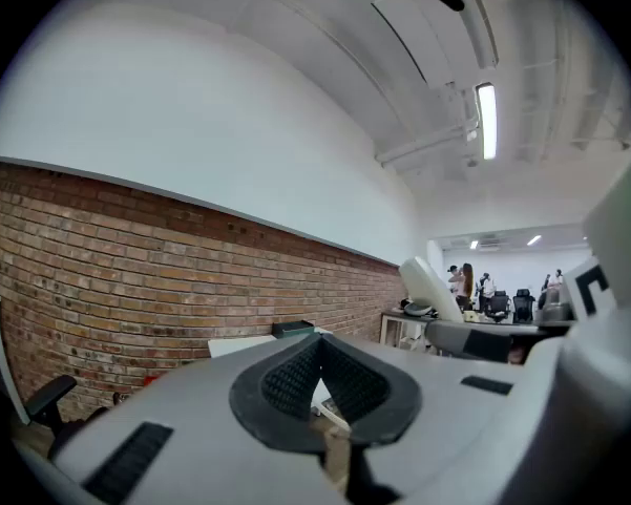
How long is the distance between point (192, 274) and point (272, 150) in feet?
2.850

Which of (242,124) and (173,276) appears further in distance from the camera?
(242,124)

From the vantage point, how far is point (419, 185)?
3.023m

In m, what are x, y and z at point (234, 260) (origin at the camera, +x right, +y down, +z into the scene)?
(-0.462, 0.047, 0.852)

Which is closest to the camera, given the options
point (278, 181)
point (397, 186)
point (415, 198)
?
point (278, 181)

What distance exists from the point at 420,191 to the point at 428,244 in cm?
129.2

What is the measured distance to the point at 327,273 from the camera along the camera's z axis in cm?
134.4

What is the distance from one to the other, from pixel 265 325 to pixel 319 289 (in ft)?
1.706

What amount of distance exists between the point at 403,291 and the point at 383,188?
1.885 meters

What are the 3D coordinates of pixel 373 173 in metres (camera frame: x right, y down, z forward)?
(0.746, -1.033, 1.873)

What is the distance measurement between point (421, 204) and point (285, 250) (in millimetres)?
3679

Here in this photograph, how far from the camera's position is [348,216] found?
1381 mm

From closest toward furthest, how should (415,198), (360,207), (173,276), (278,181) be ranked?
1. (173,276)
2. (278,181)
3. (360,207)
4. (415,198)

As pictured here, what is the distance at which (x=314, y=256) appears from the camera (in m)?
1.260

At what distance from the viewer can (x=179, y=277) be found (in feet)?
2.127

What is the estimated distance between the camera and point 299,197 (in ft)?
3.369

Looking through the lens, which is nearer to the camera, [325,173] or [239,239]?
[239,239]

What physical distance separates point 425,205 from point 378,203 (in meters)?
2.287

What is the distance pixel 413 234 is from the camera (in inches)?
113.73

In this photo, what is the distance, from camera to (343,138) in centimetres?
149.7

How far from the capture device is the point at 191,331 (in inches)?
25.62

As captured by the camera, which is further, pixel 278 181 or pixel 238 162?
pixel 278 181

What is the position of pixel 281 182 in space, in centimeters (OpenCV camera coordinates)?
(-21.2, -44.3, 94.1)
